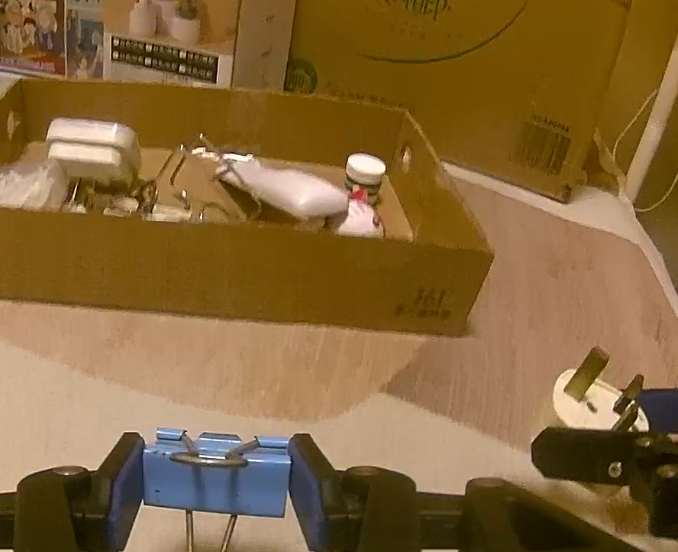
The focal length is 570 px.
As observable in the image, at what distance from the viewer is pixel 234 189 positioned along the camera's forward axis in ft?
1.44

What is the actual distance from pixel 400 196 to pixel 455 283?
0.539 feet

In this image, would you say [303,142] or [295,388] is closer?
[295,388]

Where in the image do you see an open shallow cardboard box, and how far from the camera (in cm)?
(196, 274), 30.0 cm

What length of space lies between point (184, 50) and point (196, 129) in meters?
0.07

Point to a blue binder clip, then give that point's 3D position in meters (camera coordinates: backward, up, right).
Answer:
[215,477], at (-0.133, -0.050, -0.030)

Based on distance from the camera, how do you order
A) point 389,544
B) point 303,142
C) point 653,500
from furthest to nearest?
point 303,142 → point 653,500 → point 389,544

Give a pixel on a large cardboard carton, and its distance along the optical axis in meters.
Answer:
(448, 14), 0.500 meters

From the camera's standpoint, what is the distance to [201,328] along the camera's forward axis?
1.029 feet

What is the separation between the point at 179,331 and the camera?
307 millimetres

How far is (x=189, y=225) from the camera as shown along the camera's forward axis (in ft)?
0.91

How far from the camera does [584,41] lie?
0.48 m

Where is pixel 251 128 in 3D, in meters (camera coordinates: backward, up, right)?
(-0.474, 0.127, -0.072)

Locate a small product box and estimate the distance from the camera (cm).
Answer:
(196, 18), 42.3 cm

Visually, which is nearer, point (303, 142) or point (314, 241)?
point (314, 241)

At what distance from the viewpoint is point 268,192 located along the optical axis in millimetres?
369

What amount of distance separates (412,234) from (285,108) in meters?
0.15

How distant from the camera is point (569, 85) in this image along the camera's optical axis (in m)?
0.51

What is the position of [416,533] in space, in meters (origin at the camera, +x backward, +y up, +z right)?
(-0.080, -0.039, 0.013)

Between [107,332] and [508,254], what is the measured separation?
0.32 m

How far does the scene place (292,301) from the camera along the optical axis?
322 mm
